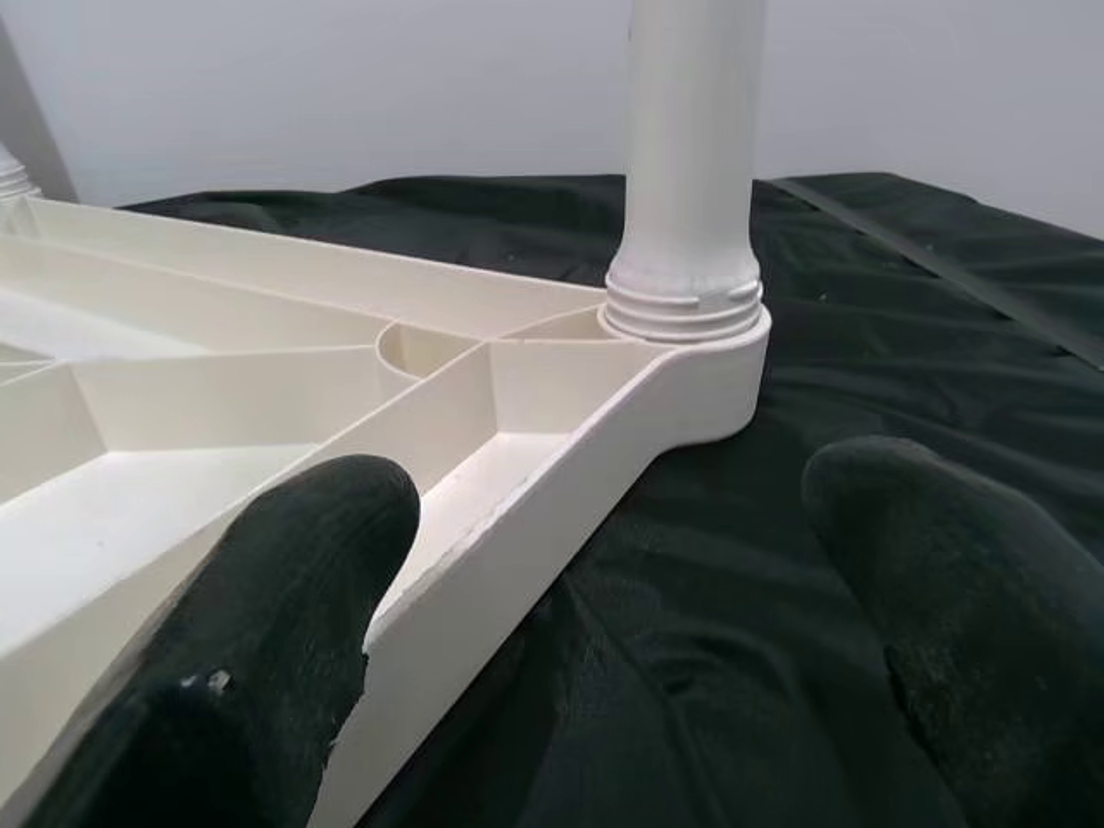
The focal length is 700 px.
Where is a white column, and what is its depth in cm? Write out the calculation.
Location: (683, 271)
Endpoints: (629, 169), (753, 171)
Size in pixels = sqrt((753 - 629)^2 + (171 - 169)^2) = 124 px
True size: about 3.5 cm
Depth = focal length * true size / size in pixels = 700 * 3.5 / 124 = 19.8 cm
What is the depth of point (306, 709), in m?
0.07
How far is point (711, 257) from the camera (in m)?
0.20
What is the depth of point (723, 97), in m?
0.18
